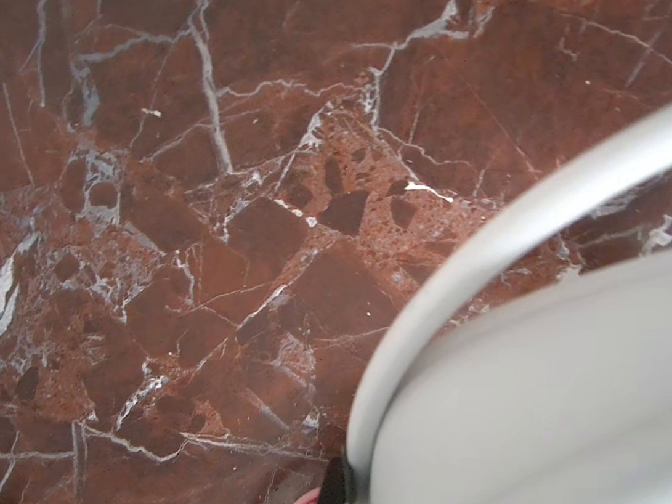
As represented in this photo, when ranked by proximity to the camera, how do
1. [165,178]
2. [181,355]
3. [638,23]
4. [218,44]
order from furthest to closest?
[181,355] > [165,178] > [218,44] > [638,23]

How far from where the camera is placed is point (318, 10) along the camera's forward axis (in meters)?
0.22

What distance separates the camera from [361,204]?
0.24 meters

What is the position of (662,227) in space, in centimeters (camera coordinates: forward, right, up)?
(21.1, 17.4, 1.2)

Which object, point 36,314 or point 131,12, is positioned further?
point 36,314

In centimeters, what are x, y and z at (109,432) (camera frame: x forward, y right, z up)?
(30.2, -15.7, -11.7)

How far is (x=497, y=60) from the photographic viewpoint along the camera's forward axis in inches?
8.32

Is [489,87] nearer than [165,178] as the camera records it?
Yes

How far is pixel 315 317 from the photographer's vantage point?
0.26 metres

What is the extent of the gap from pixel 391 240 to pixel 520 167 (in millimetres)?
80

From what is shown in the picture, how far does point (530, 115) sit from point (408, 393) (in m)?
0.19

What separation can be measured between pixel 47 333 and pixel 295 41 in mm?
245

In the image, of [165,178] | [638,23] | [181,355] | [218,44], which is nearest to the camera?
[638,23]

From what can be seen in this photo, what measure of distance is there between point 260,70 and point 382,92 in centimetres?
7.0

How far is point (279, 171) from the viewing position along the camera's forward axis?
0.801 ft

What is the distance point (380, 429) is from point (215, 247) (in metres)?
0.20

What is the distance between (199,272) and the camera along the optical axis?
0.873 ft

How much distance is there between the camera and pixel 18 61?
26.2cm

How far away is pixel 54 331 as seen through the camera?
0.965 ft

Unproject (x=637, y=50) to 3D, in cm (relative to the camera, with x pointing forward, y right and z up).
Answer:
(19.8, 15.2, 9.5)

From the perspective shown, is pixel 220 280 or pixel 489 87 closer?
pixel 489 87

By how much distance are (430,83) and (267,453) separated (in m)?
0.24

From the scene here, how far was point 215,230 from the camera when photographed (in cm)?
25.9
